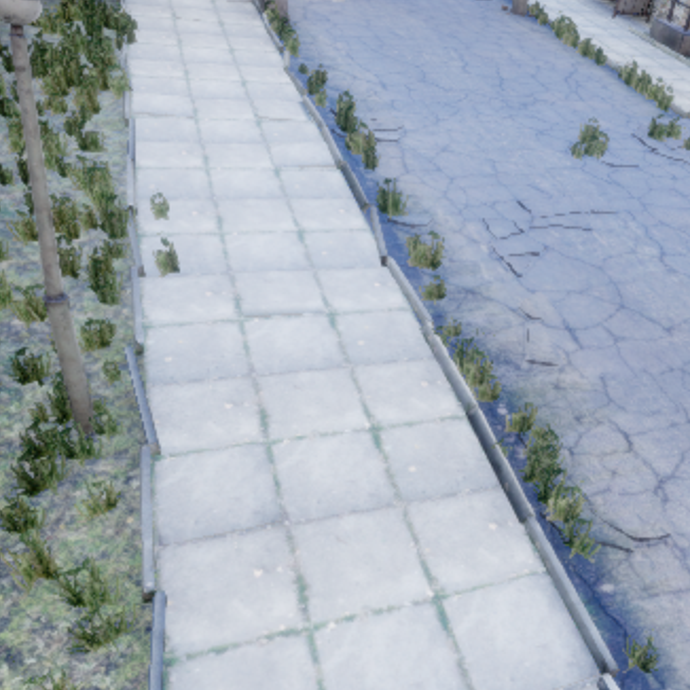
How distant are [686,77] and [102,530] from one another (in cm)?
1958

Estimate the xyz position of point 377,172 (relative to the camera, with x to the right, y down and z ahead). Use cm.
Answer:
(63, -276, 1162)

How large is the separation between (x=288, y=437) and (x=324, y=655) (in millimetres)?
2281

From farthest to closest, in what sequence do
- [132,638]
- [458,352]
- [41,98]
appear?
1. [41,98]
2. [458,352]
3. [132,638]

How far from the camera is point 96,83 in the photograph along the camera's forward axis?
13276mm

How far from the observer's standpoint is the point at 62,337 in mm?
5995

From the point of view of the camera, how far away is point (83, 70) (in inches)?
511

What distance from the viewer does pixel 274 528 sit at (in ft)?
18.6

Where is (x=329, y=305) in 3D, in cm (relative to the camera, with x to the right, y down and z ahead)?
(-13, -43, 838)

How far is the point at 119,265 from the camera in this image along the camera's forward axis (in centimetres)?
883

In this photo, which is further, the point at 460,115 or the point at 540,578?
the point at 460,115

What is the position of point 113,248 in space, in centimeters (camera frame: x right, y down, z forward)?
(-262, -106, 887)

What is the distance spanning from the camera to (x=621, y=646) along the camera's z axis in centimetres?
474

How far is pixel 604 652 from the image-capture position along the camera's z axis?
455 cm

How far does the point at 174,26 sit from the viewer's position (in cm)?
1701

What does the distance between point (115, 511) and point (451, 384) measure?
3.42 m

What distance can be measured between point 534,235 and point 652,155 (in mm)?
5192

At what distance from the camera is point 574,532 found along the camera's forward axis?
18.2 ft

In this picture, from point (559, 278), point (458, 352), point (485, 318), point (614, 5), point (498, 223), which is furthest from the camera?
point (614, 5)

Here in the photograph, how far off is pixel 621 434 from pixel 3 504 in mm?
5627

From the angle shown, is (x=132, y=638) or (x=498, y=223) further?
(x=498, y=223)

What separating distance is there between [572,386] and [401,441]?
221 centimetres

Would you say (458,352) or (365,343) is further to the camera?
(365,343)
